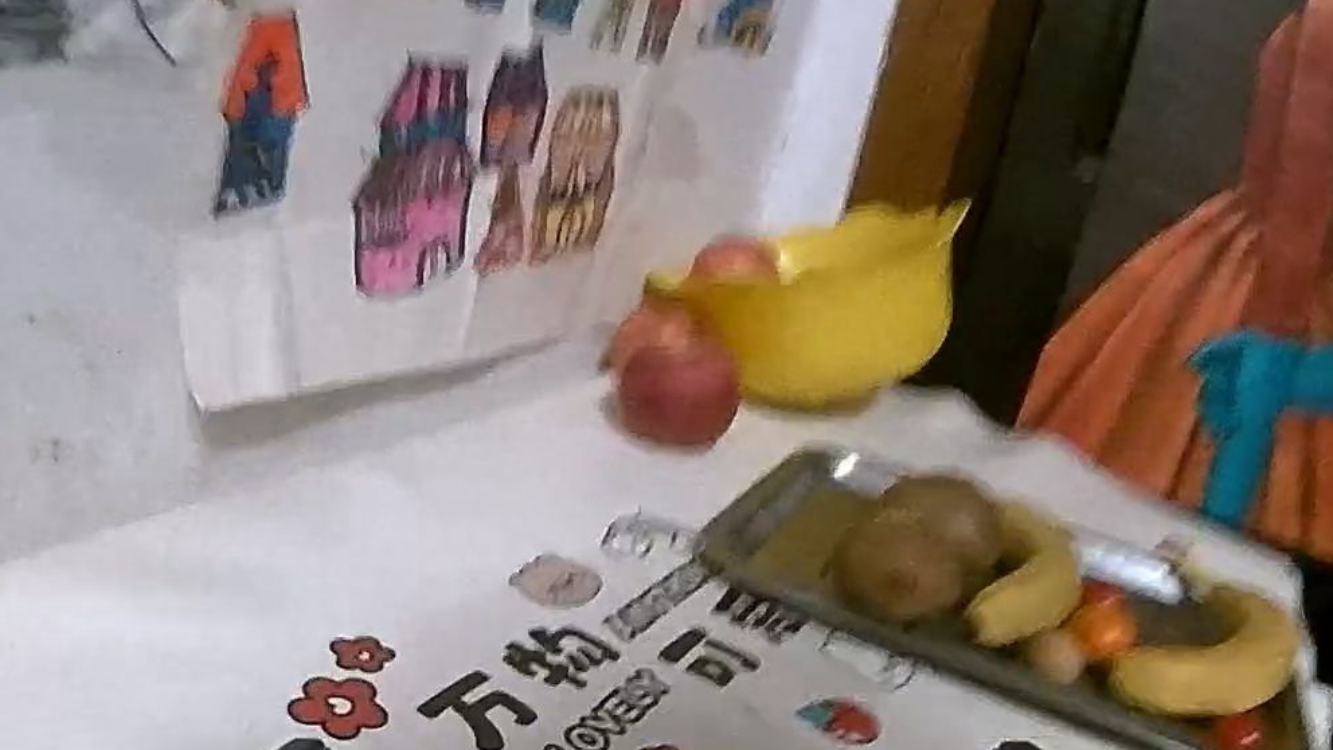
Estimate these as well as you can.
Question: The metal tray at (774, 542) or the yellow bowl at (856, 305): which one is farther away from the camera?
Answer: yellow bowl

Question: Before I do anything, I need to know how wide the red apple at (677, 397) is. I need it in centimetres. No need to be exact. Digits only.
Answer: 7

Question: What is the distance between the camera and the red apple at (677, 397) in centimetres? No need to be exact. Digits only.
Answer: 54

